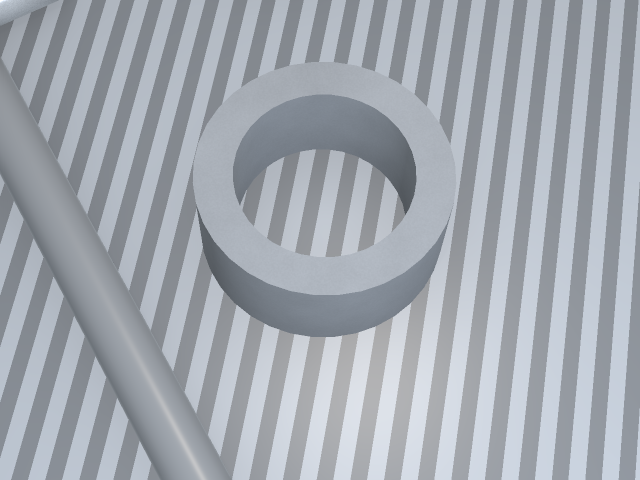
closest between the spot at 533,84 and the spot at 162,354 ... The spot at 162,354.
z offset the spot at 163,18 from the spot at 51,245 ... 0.077 m.
the spot at 96,241 depth estimate ... 0.510 m.
distance the spot at 496,394 to the spot at 163,18 ... 0.242 m.
3D distance between the spot at 533,84 and the spot at 51,245 ... 0.238 m.
viewer distance to the spot at 505,386 ... 0.508 m.
the spot at 496,394 depth ... 0.507 m.
